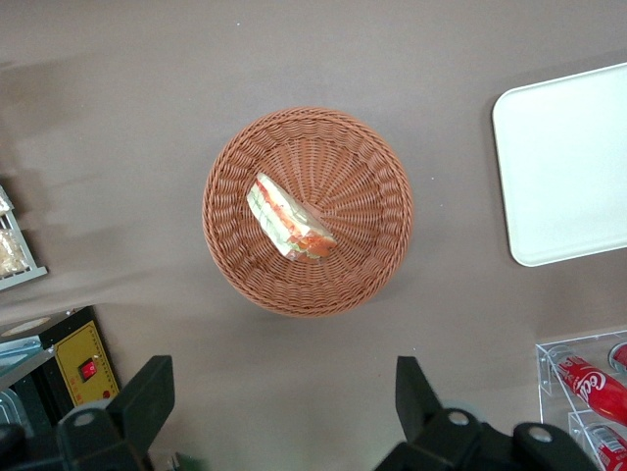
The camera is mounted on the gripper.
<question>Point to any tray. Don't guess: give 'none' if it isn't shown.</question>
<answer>column 569, row 167</answer>
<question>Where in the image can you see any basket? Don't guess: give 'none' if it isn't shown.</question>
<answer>column 363, row 178</answer>
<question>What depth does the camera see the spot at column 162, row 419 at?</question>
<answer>The spot at column 162, row 419 sits about 0.140 m away.</answer>
